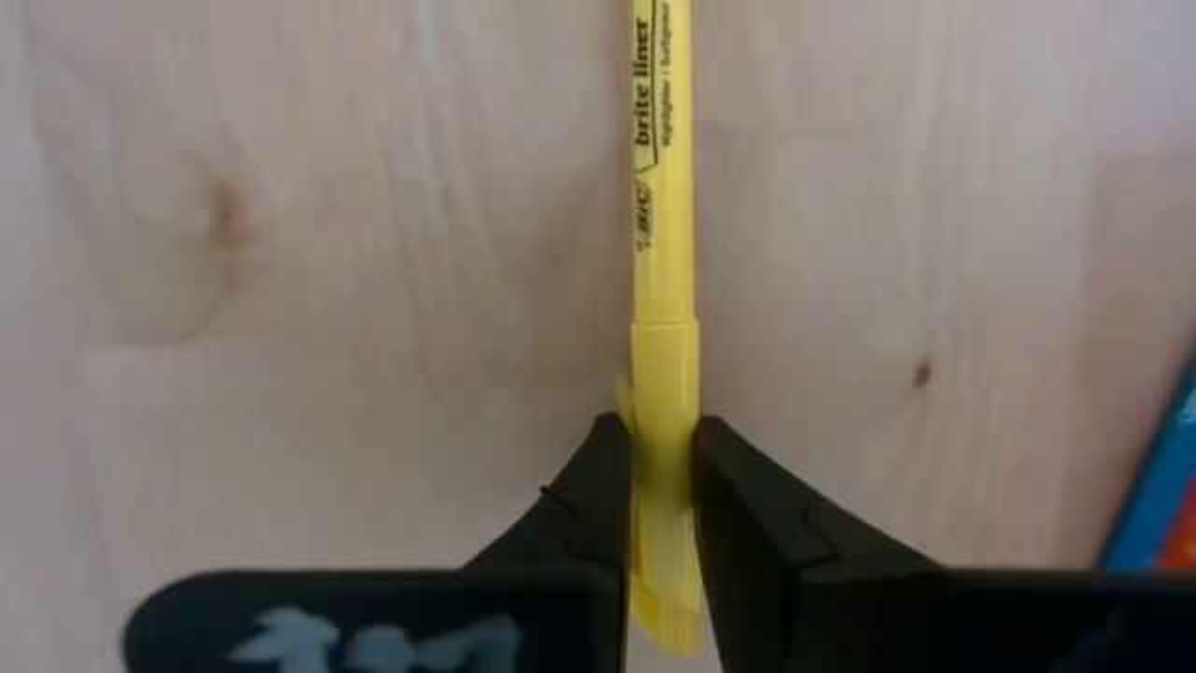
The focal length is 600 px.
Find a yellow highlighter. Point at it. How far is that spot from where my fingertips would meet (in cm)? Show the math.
Where the fingertips would meet: at (659, 441), depth ≈ 10.9 cm
Yellow highlighter: at (656, 243), depth ≈ 10.1 cm
Ahead = object depth - fingertip depth = 10.1 - 10.9 = -0.8 cm
Right of the fingertips ≈ -0.1 cm
Down from the fingertips ≈ -3.4 cm
Straight-line distance = √(ahead² + right² + down²) = √((-0.8)² + (-0.1)² + (-3.4)²) = 3.5 cm
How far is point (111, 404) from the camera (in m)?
0.101
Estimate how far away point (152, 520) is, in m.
0.105
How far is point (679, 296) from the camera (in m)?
0.103
